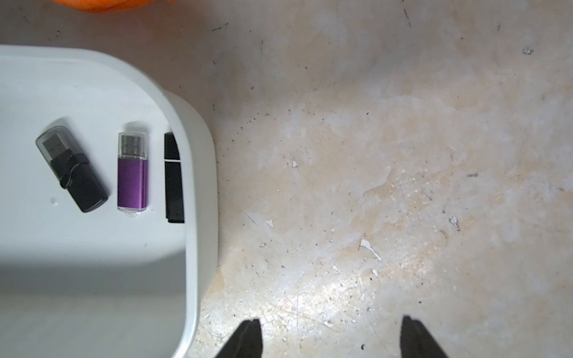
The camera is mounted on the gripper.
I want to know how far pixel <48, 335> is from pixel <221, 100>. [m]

Somewhere around 0.18 m.

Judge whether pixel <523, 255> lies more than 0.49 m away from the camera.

No.

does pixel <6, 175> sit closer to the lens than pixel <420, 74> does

No.

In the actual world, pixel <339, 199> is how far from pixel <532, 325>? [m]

I'd say 0.18 m.

